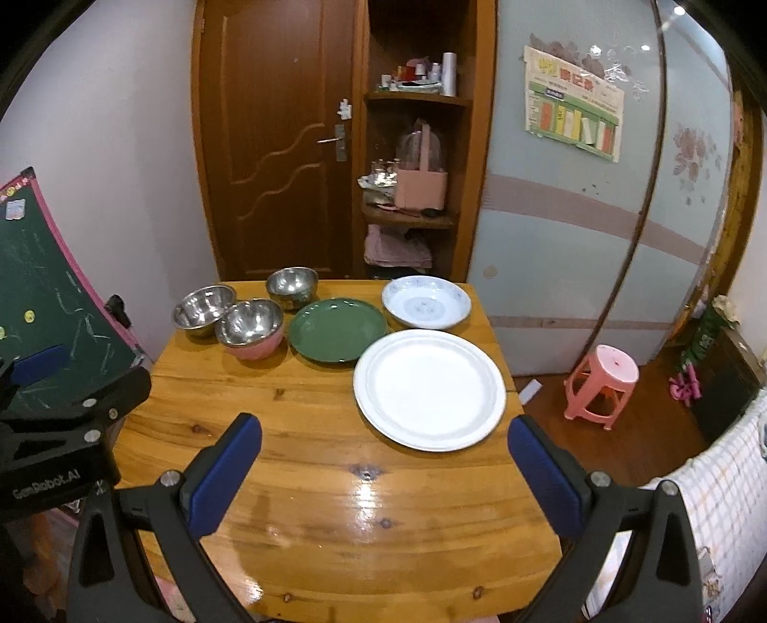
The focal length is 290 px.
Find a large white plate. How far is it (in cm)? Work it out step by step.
Position in the image: (430, 390)
Edges: (353, 376), (505, 405)
Size in the image = sqrt((505 - 353)^2 + (405 - 376)^2) = 155 px
True size ≈ 22.9 cm
Depth = focal length * true size / size in the image = 290 * 22.9 / 155 = 42.8 cm
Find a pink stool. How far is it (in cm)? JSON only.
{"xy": [608, 371], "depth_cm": 95.2}
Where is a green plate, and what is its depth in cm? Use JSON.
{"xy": [334, 329], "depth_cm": 53.3}
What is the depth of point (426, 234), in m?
1.280
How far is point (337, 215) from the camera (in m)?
1.448
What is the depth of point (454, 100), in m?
0.636
